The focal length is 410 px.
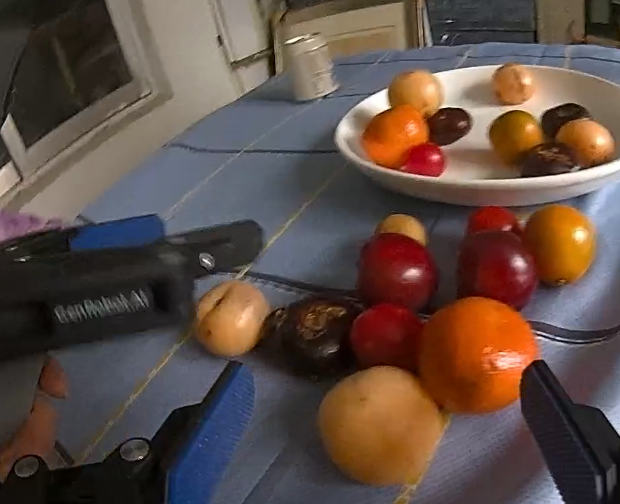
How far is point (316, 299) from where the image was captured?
0.644 feet

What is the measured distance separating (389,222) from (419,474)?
0.133 meters

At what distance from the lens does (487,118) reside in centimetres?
33.1

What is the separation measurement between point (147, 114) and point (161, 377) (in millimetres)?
1300

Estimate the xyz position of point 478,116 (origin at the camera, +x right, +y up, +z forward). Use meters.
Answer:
(0.149, 0.125, 0.339)

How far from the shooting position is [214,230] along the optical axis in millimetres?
160

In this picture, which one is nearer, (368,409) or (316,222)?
(368,409)

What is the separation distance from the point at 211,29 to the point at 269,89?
3.364 feet

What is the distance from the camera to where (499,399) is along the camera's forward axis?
0.408ft

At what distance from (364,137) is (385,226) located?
96 mm

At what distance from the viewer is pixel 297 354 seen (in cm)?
18.2

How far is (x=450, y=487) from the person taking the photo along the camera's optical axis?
0.125 meters

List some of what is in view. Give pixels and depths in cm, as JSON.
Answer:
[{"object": "amber fruit", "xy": [560, 244], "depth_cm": 16.1}, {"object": "yellow fruit", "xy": [381, 423], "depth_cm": 12.9}, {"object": "orange", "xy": [478, 352], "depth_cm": 12.7}]

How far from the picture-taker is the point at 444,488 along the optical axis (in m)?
0.125

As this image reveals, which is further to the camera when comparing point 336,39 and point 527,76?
point 336,39

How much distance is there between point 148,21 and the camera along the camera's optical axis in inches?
48.38

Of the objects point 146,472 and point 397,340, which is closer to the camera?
point 146,472

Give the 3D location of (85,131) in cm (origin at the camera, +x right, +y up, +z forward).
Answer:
(-80.0, 41.3, 124.2)
